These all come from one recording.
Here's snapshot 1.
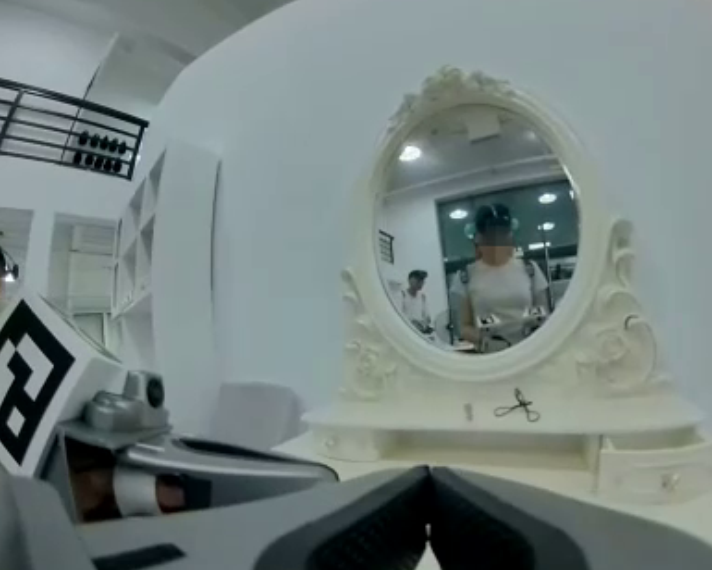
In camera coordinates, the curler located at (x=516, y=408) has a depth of 0.384 m.
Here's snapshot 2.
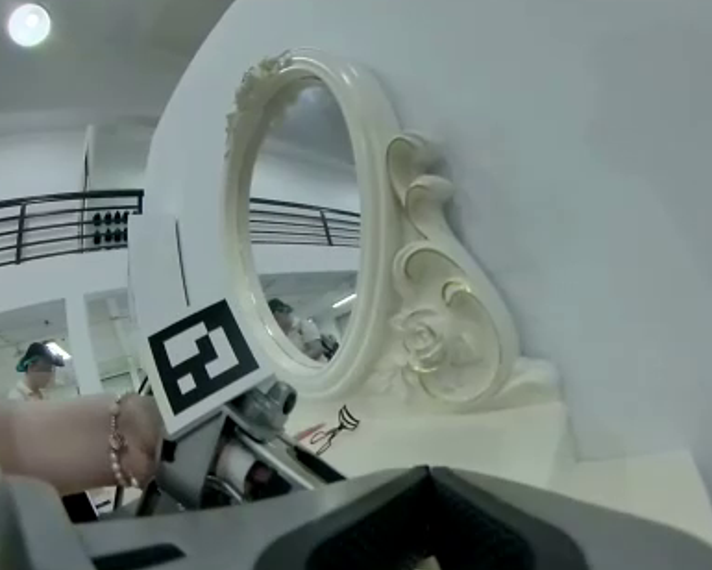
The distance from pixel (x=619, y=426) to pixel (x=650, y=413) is 0.035 m.
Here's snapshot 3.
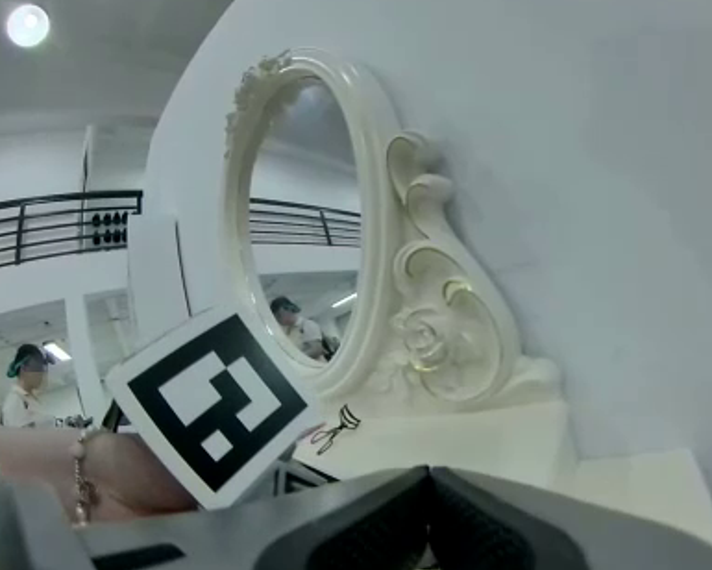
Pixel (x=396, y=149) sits 0.305 m from the camera.
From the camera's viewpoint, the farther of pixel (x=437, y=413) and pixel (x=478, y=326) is pixel (x=437, y=413).
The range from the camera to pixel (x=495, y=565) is 0.045 m.
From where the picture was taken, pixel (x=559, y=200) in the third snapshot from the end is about 0.447 m away.
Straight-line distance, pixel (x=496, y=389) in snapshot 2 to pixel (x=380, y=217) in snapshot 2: 0.231 m.
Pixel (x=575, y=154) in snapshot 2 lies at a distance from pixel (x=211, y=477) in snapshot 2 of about 0.382 m.
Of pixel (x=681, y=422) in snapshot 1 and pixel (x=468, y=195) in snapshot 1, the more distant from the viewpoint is pixel (x=468, y=195) in snapshot 1.
